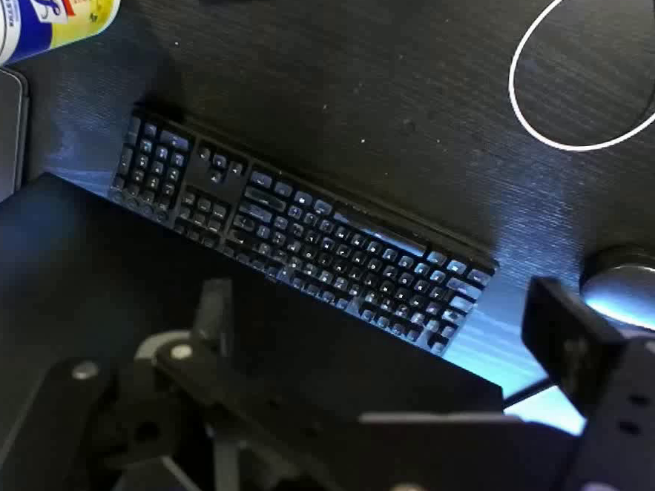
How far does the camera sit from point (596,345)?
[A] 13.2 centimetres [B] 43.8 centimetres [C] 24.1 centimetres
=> A
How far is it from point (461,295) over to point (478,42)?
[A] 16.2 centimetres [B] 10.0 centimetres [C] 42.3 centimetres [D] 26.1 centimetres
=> D
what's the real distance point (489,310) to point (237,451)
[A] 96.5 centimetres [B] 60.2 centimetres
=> B
